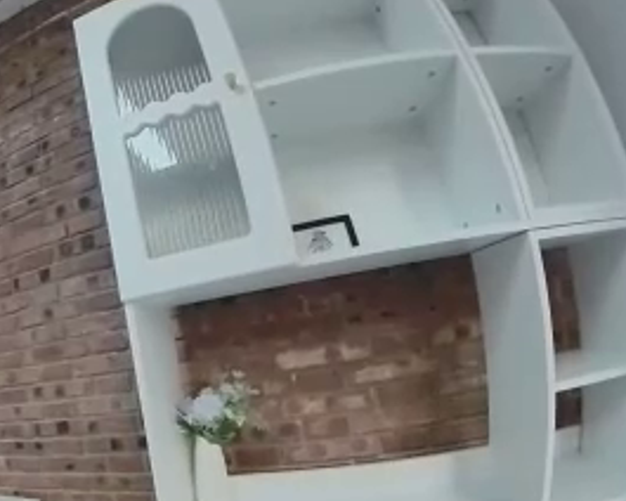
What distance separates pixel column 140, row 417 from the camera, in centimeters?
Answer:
76 centimeters.
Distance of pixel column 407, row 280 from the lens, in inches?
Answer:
35 inches.
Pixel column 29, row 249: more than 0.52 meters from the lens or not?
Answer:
Yes.
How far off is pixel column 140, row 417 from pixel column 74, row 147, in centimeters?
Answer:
80 centimeters.
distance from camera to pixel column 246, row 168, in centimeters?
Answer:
58 centimeters.
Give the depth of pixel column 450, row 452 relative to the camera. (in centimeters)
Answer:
78 centimeters.
